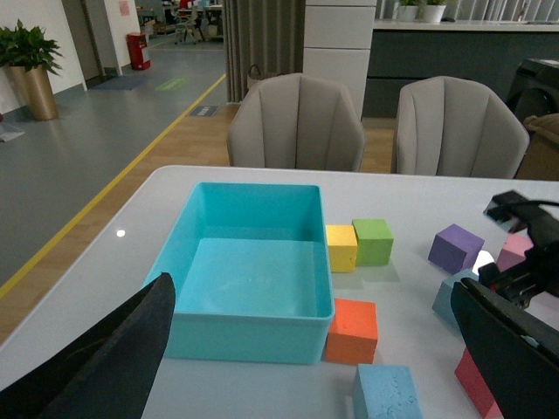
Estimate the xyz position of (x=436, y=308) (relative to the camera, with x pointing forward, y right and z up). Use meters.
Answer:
(0.529, 0.240, -0.144)

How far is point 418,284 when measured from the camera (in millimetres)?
584

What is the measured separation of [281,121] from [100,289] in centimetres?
73.6

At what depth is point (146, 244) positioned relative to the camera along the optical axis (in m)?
0.671

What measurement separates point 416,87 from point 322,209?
68.2 cm

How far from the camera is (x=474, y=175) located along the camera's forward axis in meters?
1.101

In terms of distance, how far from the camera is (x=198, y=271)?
0.601 meters

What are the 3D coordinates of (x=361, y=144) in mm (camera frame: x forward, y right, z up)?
(1054, 249, 211)

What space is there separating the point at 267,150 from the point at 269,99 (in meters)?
0.163

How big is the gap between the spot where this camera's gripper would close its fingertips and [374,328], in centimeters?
36.7

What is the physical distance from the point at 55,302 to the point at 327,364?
429 mm

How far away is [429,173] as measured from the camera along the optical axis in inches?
42.90

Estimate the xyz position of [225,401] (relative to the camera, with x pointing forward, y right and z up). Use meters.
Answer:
(0.414, -0.064, -0.223)

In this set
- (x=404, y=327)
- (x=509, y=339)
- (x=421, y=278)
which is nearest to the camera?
(x=509, y=339)

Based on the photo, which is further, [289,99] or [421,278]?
[289,99]

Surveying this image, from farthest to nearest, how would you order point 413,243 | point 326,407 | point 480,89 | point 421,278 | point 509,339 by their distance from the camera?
point 480,89
point 413,243
point 421,278
point 326,407
point 509,339

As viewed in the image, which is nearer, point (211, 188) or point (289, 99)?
point (211, 188)

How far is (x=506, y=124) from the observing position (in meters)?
1.036

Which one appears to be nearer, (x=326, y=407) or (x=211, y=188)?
(x=326, y=407)

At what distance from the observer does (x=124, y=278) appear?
0.593 metres

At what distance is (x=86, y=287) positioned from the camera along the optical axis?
573 millimetres

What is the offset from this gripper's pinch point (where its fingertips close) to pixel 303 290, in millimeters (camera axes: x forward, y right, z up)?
(463, 31, -101)

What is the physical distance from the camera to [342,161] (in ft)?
3.603

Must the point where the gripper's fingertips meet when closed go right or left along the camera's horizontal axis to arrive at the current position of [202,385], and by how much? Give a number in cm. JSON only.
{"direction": "left", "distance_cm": 10.4}

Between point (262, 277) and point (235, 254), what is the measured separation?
8.0 centimetres

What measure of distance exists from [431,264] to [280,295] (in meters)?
0.285

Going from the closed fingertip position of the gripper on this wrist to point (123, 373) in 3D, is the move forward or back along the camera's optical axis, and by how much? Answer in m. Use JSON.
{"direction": "back", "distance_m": 0.027}
